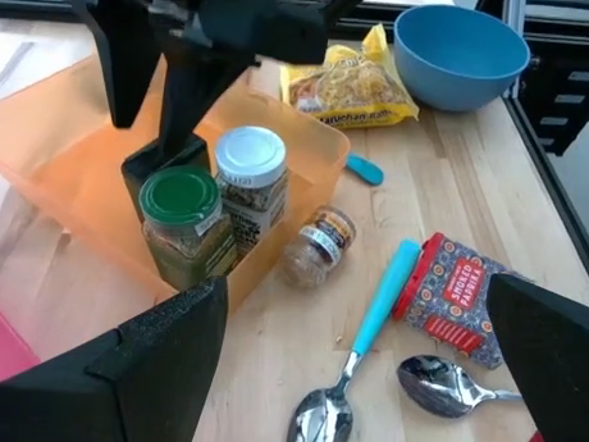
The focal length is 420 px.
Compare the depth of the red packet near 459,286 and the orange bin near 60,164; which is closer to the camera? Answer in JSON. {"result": "red packet"}
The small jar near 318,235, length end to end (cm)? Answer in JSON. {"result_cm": 6}
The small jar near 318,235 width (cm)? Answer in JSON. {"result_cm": 4}
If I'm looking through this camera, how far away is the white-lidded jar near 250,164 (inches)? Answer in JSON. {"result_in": 10}
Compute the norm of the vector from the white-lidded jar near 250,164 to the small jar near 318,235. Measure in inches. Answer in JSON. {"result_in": 3}
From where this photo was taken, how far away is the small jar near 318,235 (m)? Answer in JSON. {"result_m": 0.31}
